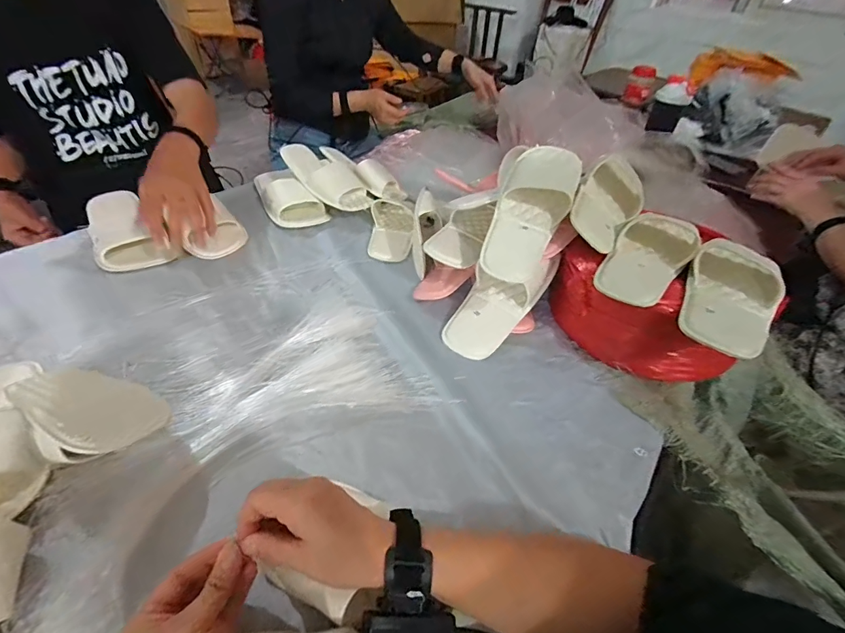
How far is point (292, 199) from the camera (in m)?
0.828
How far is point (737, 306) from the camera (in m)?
0.483
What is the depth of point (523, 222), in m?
0.577
